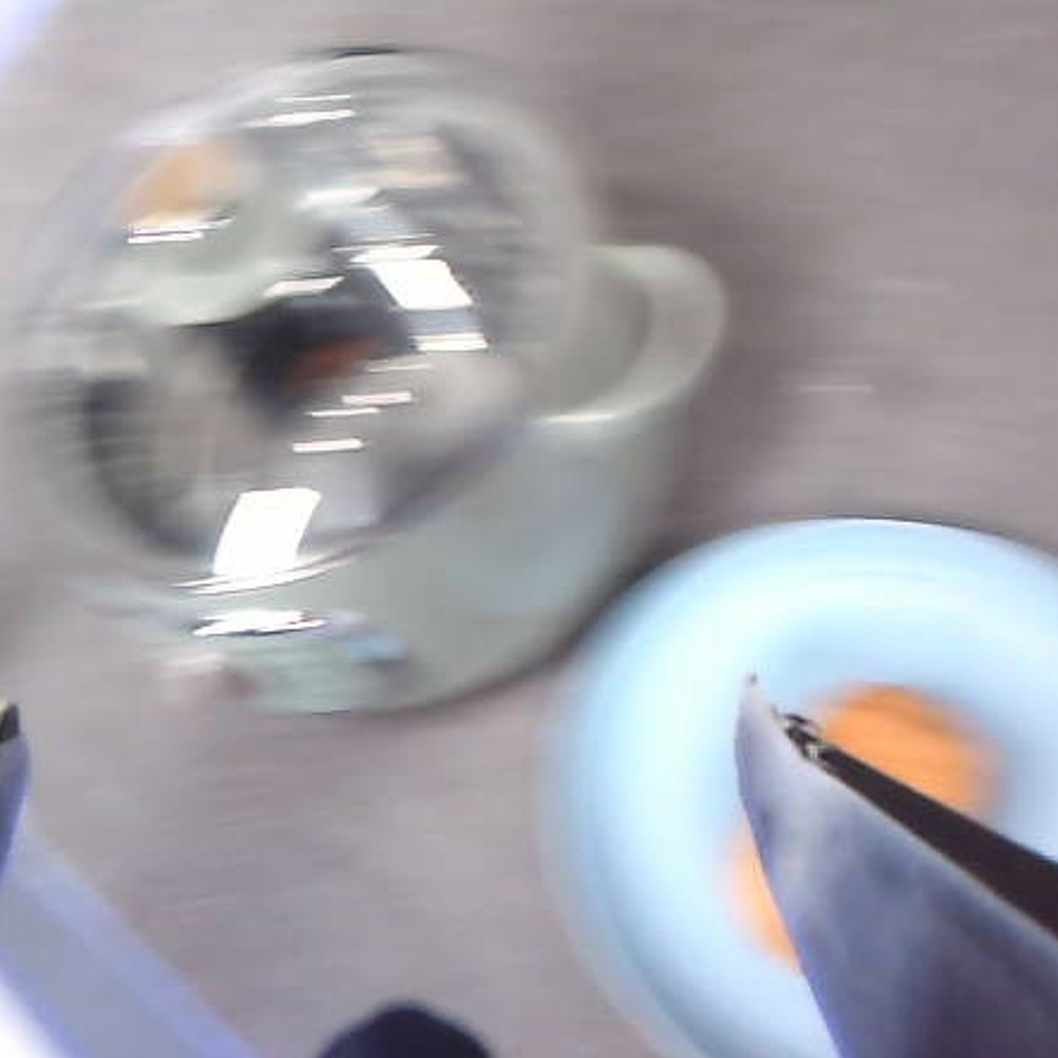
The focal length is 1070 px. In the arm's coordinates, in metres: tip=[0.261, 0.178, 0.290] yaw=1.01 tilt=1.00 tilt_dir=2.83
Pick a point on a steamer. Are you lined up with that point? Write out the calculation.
Steamer: at (320, 363)
Going straight down, the gripper lands at: (679, 1049)
Gap right in the image ≈ -0.118 m
Gap up in the image ≈ 0.287 m
Image right, in the arm's axes = (cos(yaw), sin(yaw)) = (cos(1.01), sin(1.01)) = (0.532, 0.847)
Image up, in the arm's axes = (-sin(yaw), cos(yaw)) = (-0.847, 0.532)
Move = gap right × image right + gap up × image up = -0.118 × (0.532, 0.847) + 0.287 × (-0.847, 0.532) = (-0.306, 0.053) m
Target = tip + move = (0.261, 0.178) + (-0.306, 0.053) = (-0.045, 0.231) m
Distance to move = √((-0.306)² + 0.053²) = 0.311 m
Lined up (within 0.02 m)? 0.311 ≥ 0.02, so no
